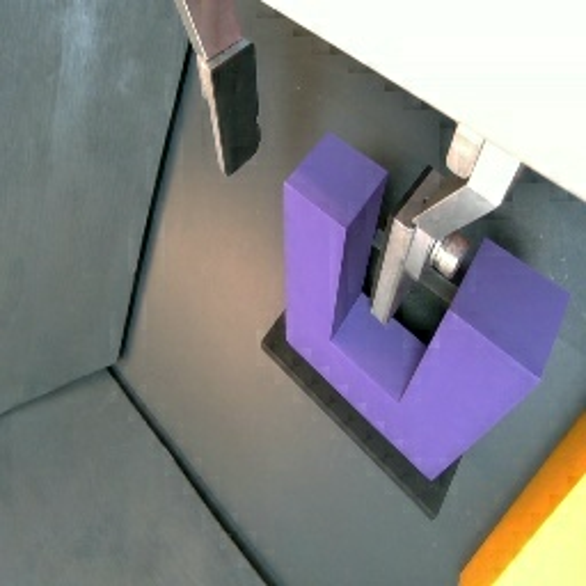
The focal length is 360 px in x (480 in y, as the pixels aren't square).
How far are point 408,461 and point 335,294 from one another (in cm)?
8.9

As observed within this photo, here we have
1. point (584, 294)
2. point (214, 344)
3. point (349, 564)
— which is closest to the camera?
point (584, 294)

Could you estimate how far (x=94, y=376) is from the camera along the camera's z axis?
36.1 centimetres

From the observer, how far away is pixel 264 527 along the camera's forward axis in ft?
0.944

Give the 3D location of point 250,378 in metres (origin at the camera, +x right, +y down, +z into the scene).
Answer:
(-0.028, 0.050, 0.279)

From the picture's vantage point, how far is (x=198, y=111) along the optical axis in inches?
10.85

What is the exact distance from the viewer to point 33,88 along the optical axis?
0.843ft

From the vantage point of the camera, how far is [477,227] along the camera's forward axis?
190mm

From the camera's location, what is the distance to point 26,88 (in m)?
0.257

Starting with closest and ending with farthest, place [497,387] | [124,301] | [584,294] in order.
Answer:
1. [497,387]
2. [584,294]
3. [124,301]

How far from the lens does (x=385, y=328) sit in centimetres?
18.5

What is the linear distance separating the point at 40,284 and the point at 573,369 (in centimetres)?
38.4

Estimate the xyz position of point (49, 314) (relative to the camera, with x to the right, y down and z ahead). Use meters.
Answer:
(-0.215, 0.015, 0.320)

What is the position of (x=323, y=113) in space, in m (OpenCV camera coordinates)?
(0.024, -0.085, 0.226)

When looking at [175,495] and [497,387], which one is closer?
[497,387]

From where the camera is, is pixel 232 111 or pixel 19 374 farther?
pixel 19 374

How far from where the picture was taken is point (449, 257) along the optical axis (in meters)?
0.118

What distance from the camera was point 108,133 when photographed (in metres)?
0.276

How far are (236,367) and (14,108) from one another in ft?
0.715

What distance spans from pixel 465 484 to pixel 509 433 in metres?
0.034

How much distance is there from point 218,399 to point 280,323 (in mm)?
102

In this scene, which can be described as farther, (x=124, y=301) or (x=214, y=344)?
(x=124, y=301)

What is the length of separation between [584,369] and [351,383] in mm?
113
